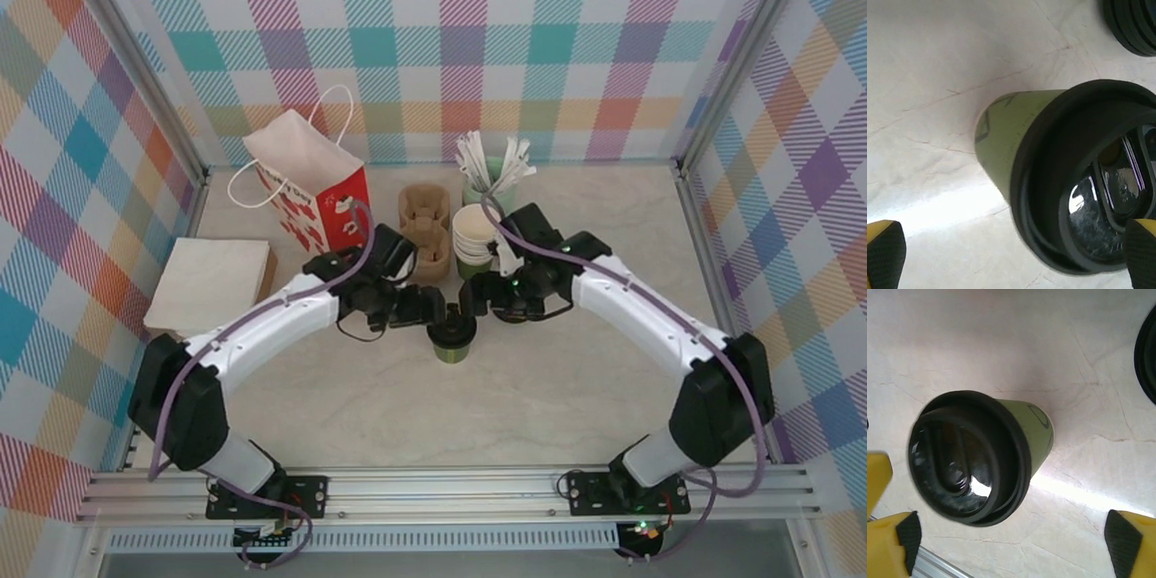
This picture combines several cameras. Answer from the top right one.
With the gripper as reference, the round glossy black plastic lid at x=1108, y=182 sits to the right.
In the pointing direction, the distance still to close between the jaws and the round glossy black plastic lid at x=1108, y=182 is 2.6 cm.
